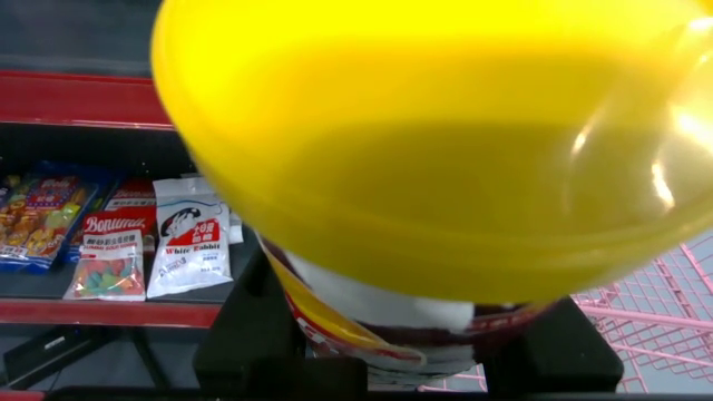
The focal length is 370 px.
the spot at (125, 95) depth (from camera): 29 cm
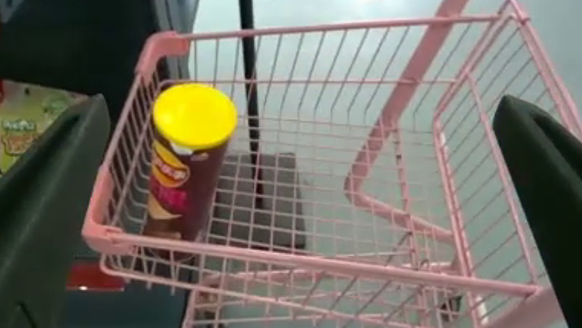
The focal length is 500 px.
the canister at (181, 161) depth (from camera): 41 cm
